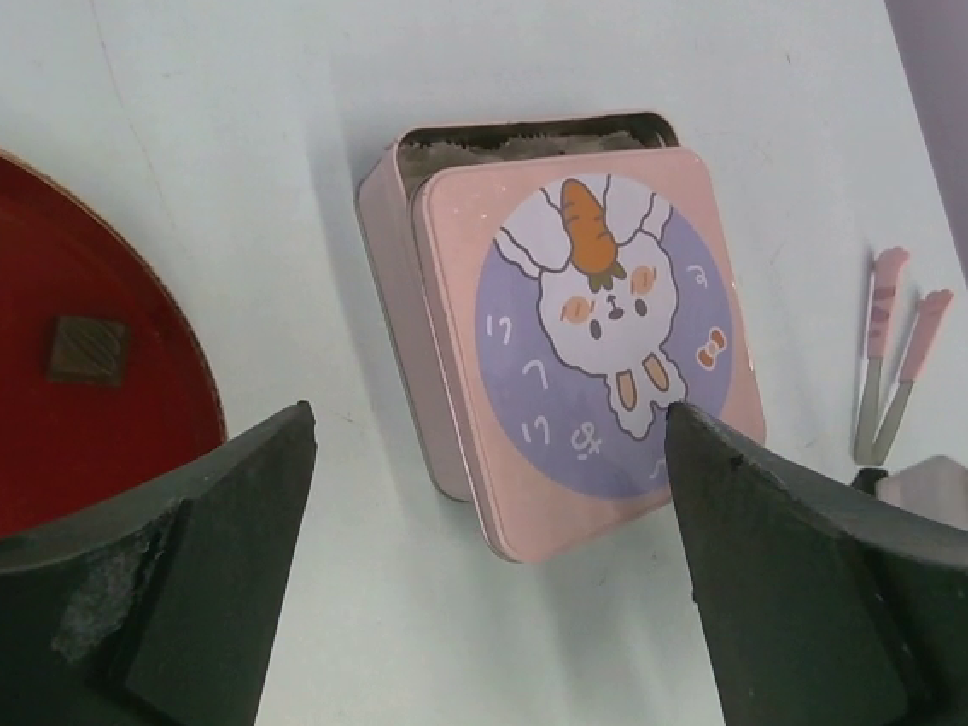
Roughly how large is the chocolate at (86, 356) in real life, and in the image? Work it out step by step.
Physical size ≈ 2.6 cm
Edge pixels: (83, 381), (93, 317)
Size in pixels = sqrt((93 - 83)^2 + (381 - 317)^2) = 65 px
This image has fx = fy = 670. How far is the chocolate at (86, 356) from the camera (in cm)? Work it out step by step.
Distance from the camera = focal length * physical size / size in pixels = 670 * 2.6 / 65 = 26.8 cm
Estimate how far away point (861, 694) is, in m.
0.072
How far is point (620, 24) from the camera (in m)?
0.455
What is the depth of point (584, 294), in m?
0.321
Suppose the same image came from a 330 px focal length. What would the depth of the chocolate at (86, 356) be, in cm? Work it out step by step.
Distance from the camera = focal length * physical size / size in pixels = 330 * 2.6 / 65 = 13.2 cm
